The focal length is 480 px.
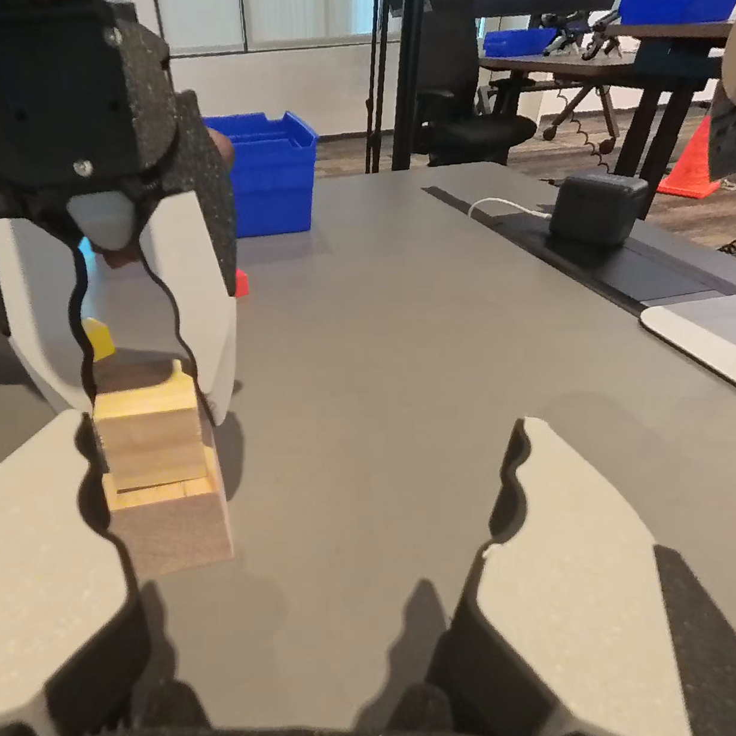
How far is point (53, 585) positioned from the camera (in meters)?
0.06

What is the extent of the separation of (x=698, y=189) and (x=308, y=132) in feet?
11.96

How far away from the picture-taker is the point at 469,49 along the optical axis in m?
2.77

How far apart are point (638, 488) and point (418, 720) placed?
0.27 metres

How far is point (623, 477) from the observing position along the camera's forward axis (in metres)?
0.29

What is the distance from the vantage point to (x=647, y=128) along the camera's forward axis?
98.48 inches

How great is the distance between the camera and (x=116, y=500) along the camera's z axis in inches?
7.23

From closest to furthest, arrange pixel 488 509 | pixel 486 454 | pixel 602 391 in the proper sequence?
pixel 488 509 < pixel 486 454 < pixel 602 391

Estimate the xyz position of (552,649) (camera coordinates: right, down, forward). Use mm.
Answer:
(25, 39, 65)

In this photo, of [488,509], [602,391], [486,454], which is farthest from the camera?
[602,391]

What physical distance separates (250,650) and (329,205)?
2.097ft

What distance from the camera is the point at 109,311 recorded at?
44.0 centimetres

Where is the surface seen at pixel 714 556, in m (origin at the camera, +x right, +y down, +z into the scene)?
(0.161, 0.092, 0.242)

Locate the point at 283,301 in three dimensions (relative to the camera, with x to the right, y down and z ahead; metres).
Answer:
(-0.085, -0.061, 0.466)

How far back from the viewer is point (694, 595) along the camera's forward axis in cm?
7.7

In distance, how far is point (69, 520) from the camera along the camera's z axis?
0.07 metres

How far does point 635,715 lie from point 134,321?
450mm

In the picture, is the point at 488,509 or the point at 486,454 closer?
the point at 488,509

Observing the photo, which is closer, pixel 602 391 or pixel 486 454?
pixel 486 454

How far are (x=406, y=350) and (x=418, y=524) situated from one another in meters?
0.17

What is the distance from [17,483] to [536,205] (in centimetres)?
72.9

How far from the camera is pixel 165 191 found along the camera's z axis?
0.601 ft
